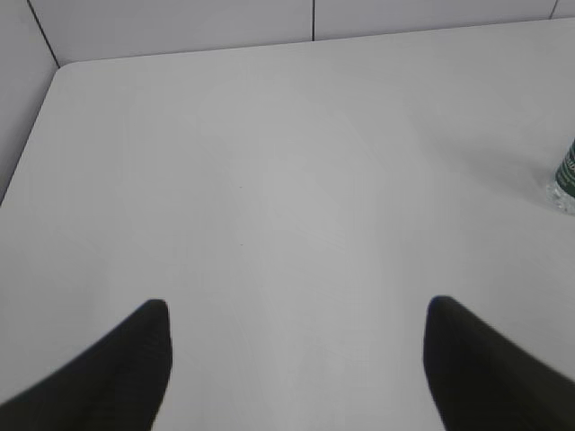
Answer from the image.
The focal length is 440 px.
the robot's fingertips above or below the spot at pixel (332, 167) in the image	below
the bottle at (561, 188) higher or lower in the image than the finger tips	higher
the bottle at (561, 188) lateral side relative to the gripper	right
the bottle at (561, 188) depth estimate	17.5 inches
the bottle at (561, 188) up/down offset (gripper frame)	2.8 inches down
